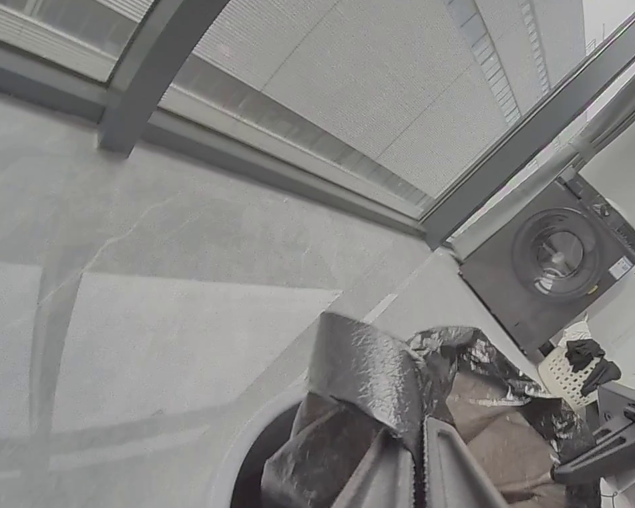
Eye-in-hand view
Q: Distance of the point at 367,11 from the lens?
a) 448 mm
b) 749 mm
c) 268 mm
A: b) 749 mm
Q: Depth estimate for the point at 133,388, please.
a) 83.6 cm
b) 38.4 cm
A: b) 38.4 cm
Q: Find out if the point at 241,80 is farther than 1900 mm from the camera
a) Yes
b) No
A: b) No
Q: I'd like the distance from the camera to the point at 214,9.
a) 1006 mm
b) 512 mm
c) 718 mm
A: b) 512 mm
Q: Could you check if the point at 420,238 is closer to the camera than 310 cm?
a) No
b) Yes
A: b) Yes
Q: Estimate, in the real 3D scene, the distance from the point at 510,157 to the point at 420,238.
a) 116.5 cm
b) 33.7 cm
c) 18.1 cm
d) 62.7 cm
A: d) 62.7 cm
